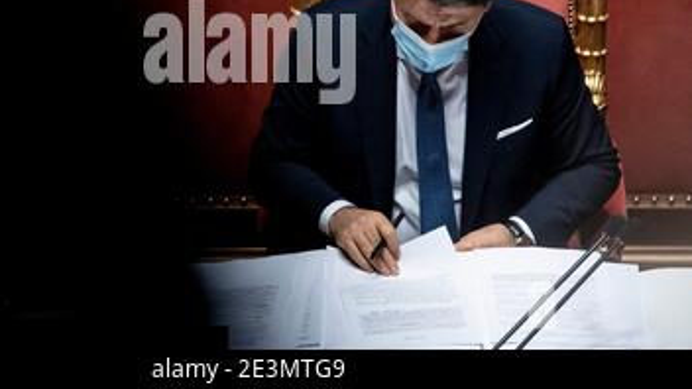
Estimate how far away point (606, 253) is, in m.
9.476
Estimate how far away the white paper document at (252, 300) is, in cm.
943.4
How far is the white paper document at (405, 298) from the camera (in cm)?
940.6
